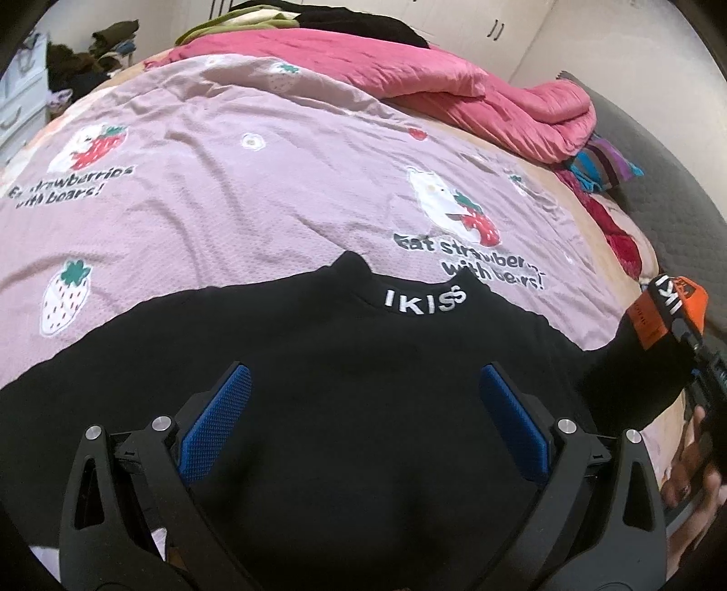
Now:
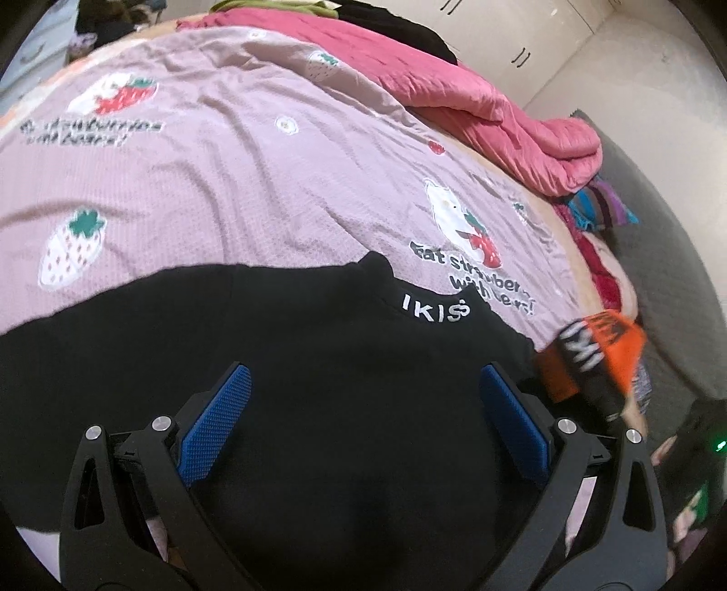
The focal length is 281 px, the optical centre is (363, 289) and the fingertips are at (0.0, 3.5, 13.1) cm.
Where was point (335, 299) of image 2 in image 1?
[308, 306]
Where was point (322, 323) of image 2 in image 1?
[296, 332]
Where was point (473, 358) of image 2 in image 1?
[474, 347]
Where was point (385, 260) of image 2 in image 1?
[360, 259]
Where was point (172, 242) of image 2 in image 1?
[149, 276]
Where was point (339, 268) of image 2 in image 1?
[311, 275]
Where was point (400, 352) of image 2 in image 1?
[385, 351]
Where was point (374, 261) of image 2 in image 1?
[348, 261]
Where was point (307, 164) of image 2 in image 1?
[276, 176]
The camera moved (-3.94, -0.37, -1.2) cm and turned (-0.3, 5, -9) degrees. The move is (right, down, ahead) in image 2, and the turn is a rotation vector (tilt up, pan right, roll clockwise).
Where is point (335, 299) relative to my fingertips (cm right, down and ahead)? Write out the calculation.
Match in image 1: (308, 306)
Lens distortion: small
With the camera's turn undone = (308, 306) rotated by (0.3, -5, 9) degrees = (280, 294)
Shift in x = 280 − 335 = -55 px
Pixels from centre = 280 − 363 = -83 px
Depth = (focal length × move right − pixels from centre × move ahead) / shift = (281 × (-3.94) − (-83) × (-1.2)) / (-55) = (-1107.14 − 99.6) / (-55) = -1206.74 / (-55) = 21.9 cm
Right of the camera = (x − centre x) × depth / focal length = (335 − 363) × 21.9 / 281 = -2.2 cm
Down from the camera = (y − centre y) × depth / focal length = (299 − 289) × 21.9 / 281 = 0.8 cm
From the fingertips = (right, down, depth) − fingertips = (-2.2, 0.8, 21.9) − (0.0, 3.5, 13.1) = (-2.2, -2.7, 8.8) cm
If I closed now, would that point be between the fingertips? no
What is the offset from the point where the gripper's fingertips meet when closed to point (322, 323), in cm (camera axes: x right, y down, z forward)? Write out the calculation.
Match in image 1: (296, 332)
Lens distortion: small
With the camera's turn undone = (296, 332) rotated by (0.3, -5, 9) degrees = (264, 318)
Shift in x = 264 − 322 = -58 px
Pixels from centre = 264 − 363 = -99 px
Depth = (focal length × move right − pixels from centre × move ahead) / shift = (281 × (-3.94) − (-99) × (-1.2)) / (-58) = (-1107.14 − 118.8) / (-58) = -1225.94 / (-58) = 21.1 cm
Right of the camera = (x − centre x) × depth / focal length = (322 − 363) × 21.1 / 281 = -3.1 cm
Down from the camera = (y − centre y) × depth / focal length = (323 − 289) × 21.1 / 281 = 2.6 cm
From the fingertips = (right, down, depth) − fingertips = (-3.1, 2.6, 21.1) − (0.0, 3.5, 13.1) = (-3.1, -0.9, 8.0) cm
If I closed now, would that point be between the fingertips? no
